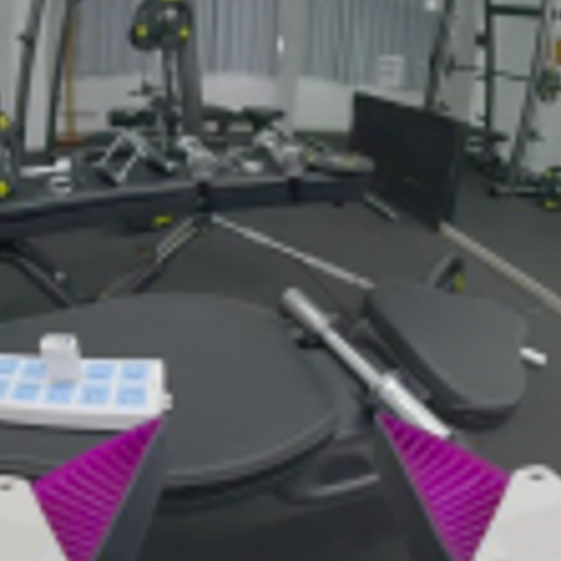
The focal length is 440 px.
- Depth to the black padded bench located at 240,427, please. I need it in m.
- Around 0.485 meters.
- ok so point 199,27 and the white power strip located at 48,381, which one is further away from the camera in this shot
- Point 199,27 is more distant.
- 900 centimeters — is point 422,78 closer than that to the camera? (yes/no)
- Yes.
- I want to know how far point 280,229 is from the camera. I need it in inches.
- Point 280,229 sits about 95.3 inches away.
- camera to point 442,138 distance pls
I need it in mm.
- I'd say 2416 millimeters.
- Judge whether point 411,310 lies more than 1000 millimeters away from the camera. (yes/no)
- No.
